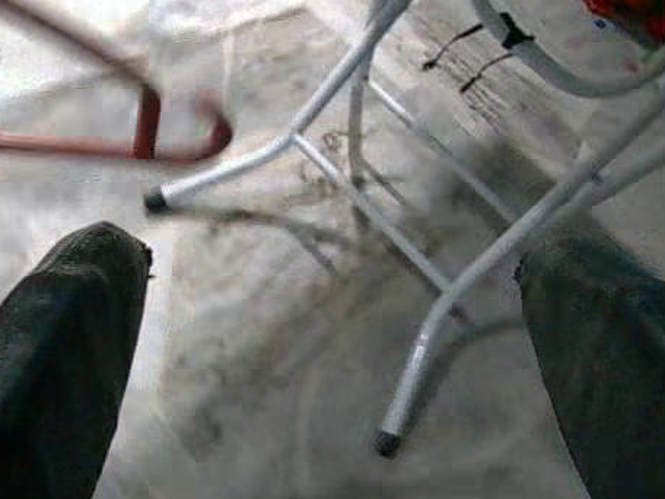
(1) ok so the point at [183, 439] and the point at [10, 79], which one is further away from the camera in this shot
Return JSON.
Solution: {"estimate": "point at [10, 79]"}
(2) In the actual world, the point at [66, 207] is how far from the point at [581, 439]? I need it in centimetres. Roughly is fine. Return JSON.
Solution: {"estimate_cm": 86}
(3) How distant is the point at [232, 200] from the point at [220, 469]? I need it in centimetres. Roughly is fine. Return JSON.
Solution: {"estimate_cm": 42}
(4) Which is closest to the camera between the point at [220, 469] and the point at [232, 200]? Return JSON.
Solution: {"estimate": "point at [220, 469]"}
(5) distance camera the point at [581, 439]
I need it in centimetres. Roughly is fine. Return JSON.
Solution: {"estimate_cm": 9}
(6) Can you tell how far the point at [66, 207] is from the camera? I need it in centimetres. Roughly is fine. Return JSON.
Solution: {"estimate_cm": 83}
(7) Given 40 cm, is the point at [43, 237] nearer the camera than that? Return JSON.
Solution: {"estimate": false}
